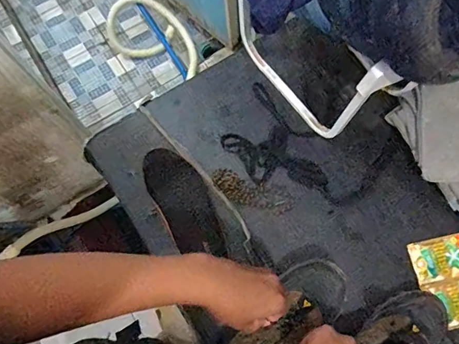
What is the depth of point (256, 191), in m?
0.732
